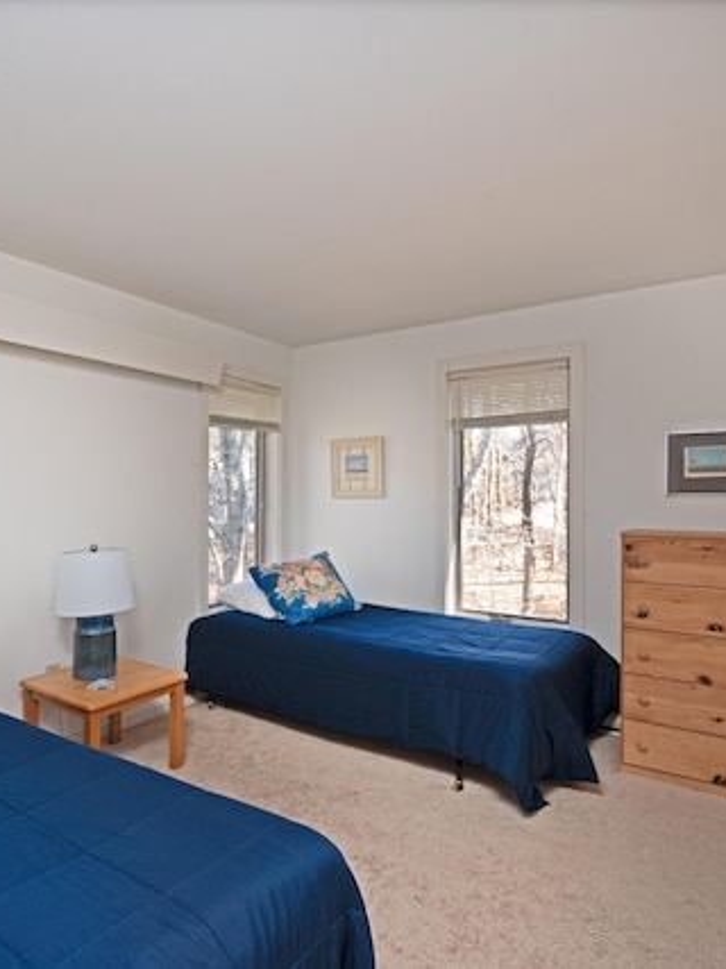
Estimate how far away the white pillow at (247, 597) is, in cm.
384.7
